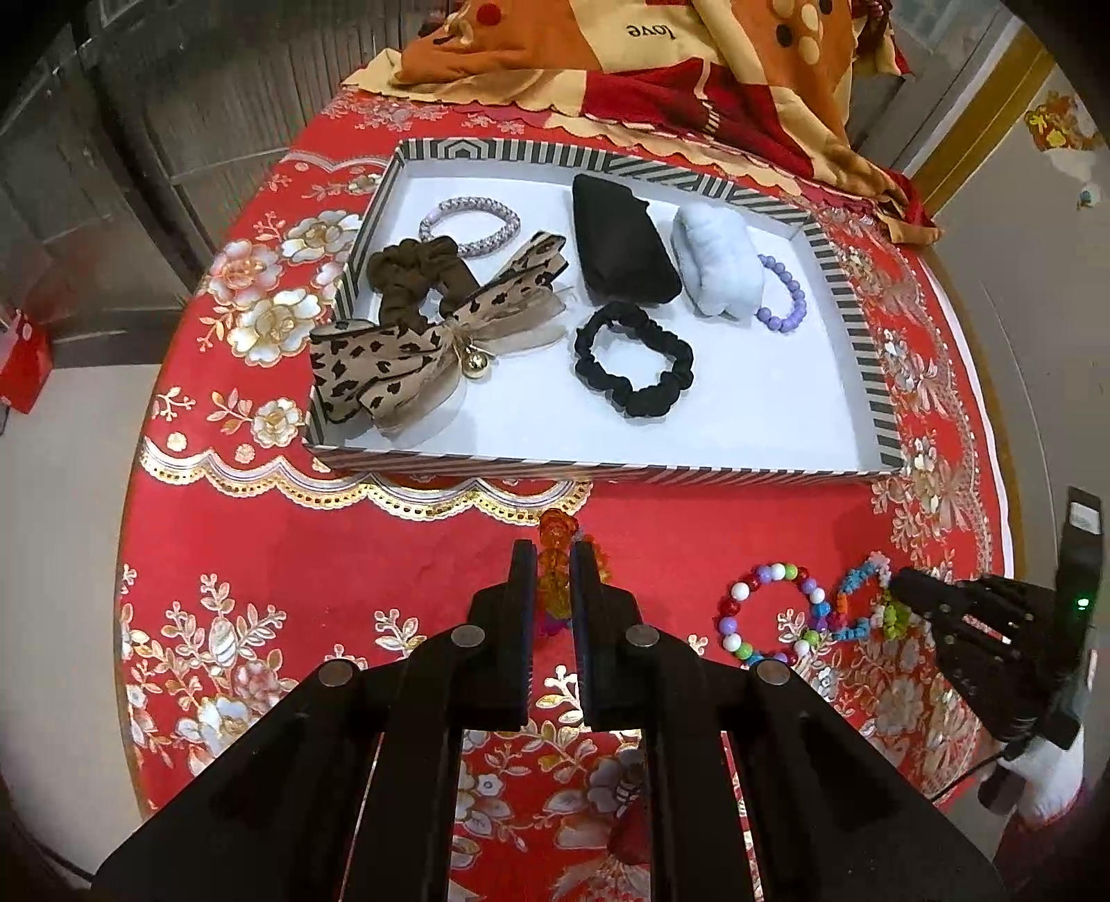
Moving the black fabric scrunchie at (x=657, y=399) only sideways to close the gap with the leopard bow at (x=395, y=374), does it go right or left?
Left
Placing cropped thumbnails of the black fabric scrunchie at (x=657, y=399) and the leopard bow at (x=395, y=374) side by side in their original left-to-right order, which would be at the right end, the black fabric scrunchie at (x=657, y=399) or the leopard bow at (x=395, y=374)?
The black fabric scrunchie
